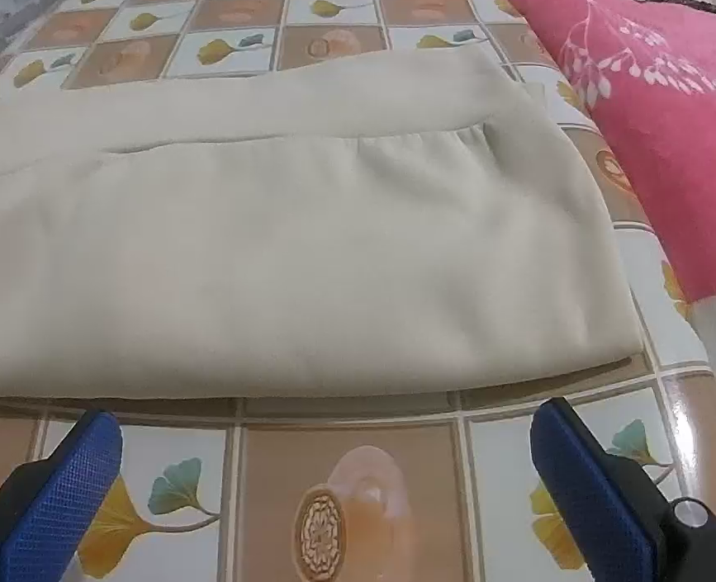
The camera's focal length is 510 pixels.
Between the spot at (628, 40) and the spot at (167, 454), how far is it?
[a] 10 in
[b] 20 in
b
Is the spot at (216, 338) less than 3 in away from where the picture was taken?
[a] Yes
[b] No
b
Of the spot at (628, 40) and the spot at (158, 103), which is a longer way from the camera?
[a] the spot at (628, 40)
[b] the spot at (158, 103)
a
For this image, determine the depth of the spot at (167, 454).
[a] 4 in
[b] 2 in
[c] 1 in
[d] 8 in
d
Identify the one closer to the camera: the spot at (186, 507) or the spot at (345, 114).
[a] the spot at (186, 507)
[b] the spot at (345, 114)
a
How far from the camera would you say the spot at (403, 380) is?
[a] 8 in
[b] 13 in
a
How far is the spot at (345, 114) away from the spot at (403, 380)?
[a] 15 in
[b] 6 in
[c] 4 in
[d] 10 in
b
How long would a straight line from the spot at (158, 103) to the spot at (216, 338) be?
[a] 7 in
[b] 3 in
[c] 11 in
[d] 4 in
a
